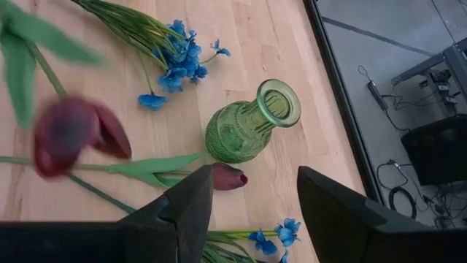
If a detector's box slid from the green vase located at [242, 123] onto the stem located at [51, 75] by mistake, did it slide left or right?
left
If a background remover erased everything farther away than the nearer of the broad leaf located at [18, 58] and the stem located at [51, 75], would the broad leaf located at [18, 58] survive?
yes
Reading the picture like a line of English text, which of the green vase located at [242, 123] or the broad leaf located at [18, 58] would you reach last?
the green vase
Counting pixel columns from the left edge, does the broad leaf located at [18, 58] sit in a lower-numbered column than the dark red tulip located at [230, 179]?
yes
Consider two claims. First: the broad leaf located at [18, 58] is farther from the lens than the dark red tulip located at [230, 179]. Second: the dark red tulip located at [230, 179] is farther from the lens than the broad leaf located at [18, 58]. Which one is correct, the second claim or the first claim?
the second claim
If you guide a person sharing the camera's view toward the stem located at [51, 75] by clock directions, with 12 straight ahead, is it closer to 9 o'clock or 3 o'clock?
9 o'clock
